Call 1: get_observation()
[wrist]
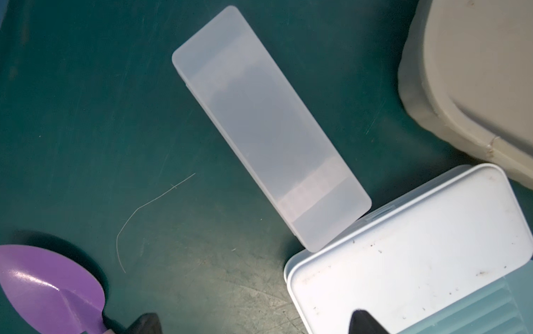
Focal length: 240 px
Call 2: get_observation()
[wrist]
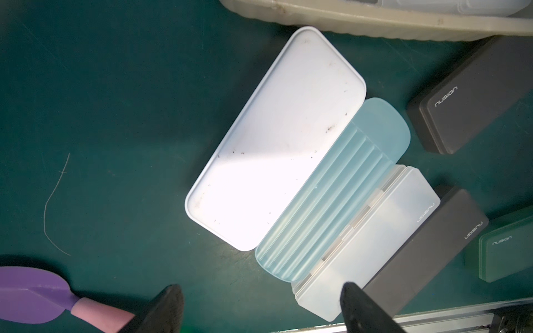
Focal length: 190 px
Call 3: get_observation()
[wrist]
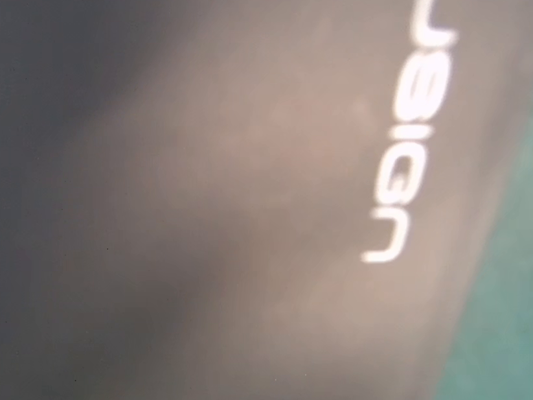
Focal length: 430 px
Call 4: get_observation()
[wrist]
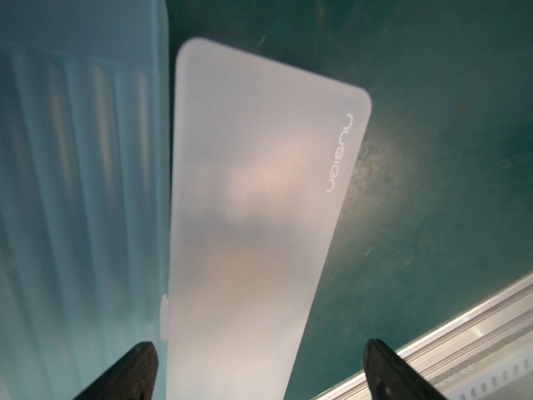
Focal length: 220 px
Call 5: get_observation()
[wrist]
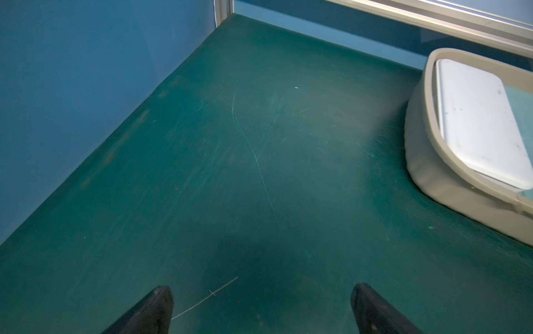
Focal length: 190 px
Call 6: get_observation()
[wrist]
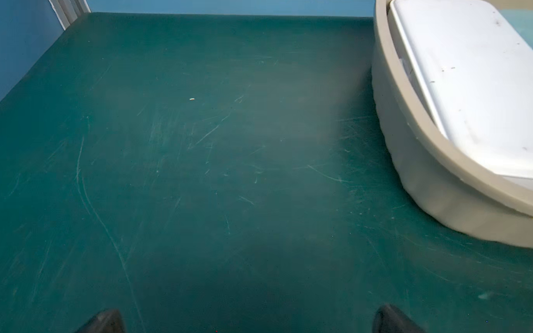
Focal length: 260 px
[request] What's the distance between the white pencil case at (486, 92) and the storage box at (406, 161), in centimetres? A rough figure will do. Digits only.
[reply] 7
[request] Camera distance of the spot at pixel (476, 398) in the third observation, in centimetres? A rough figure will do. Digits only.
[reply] 10
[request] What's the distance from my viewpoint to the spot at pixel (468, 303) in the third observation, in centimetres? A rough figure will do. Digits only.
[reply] 9
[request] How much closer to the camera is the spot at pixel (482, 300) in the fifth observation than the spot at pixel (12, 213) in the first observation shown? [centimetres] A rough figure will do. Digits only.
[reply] 3
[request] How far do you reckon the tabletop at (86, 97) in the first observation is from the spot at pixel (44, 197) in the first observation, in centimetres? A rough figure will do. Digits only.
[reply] 9
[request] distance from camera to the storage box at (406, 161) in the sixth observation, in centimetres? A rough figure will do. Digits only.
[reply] 19
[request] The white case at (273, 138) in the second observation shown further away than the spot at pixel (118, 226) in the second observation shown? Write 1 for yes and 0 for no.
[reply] 0
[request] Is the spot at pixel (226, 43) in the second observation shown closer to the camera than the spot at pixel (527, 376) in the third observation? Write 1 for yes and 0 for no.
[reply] 0
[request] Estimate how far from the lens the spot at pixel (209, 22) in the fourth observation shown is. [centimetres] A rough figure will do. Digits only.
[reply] 9
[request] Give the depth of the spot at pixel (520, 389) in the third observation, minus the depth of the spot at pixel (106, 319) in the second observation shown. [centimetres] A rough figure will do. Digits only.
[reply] -11
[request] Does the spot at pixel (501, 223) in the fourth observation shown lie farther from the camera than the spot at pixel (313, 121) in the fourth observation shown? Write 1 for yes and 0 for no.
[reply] 1
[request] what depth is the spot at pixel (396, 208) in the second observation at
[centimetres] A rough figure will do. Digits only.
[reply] 21
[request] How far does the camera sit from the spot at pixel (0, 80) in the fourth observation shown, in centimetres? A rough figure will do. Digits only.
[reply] 8
